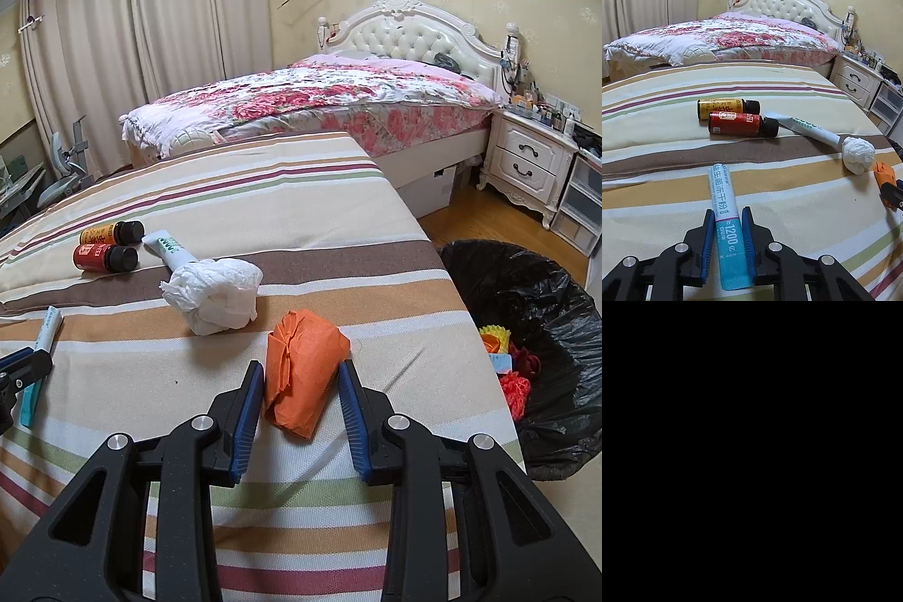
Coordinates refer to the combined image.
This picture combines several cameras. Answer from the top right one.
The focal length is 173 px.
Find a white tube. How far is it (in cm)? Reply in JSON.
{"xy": [807, 129], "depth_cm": 17.3}
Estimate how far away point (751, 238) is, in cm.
9.0
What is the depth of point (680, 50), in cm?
43.0
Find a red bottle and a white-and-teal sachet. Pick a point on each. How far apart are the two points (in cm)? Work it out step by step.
Red bottle: pixel (739, 123), depth ≈ 16.5 cm
White-and-teal sachet: pixel (725, 207), depth ≈ 11.9 cm
Offset in the image plane ≈ 7.3 cm
Depth offset = 16.5 − 11.9 = 4.6 cm
Distance = √(offset in the image plane² + depth offset²) = √(7.3² + 4.6²) = 8.6 cm
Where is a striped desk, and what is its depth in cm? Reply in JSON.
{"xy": [612, 151], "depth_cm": 16.5}
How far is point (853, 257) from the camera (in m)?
0.103
